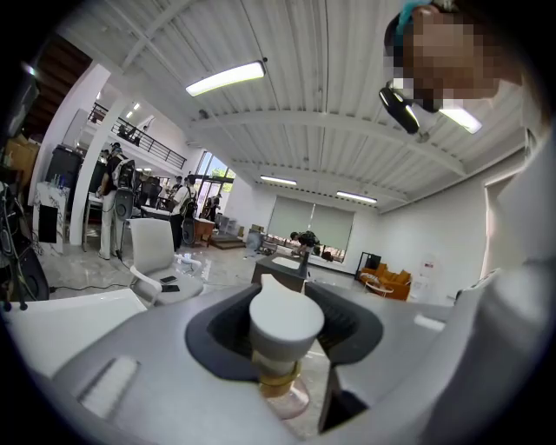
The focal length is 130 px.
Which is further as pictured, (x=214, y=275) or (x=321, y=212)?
(x=321, y=212)

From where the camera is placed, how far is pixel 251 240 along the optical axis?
480.8 cm

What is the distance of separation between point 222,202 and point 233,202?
1.304 ft

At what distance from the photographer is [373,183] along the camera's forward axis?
3047 mm

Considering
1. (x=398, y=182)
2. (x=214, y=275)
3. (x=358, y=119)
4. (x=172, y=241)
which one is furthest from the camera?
(x=398, y=182)

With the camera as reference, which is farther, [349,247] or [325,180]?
[349,247]

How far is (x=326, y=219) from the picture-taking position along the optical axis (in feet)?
14.249

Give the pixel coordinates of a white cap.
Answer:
(287, 321)

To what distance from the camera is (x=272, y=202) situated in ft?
14.848

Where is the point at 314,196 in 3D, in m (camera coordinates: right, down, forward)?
(1.162, -0.837, 4.378)

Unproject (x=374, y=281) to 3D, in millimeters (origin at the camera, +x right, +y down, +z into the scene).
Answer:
(2526, 1624, 2903)

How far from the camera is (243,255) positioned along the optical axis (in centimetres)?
378.5

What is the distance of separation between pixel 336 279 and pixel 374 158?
11.299 feet

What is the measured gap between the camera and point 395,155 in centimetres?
176.8

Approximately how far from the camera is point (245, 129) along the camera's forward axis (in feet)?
7.619

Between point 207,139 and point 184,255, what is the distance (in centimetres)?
281.3

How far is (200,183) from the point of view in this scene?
4.676 m

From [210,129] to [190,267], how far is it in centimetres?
294.4
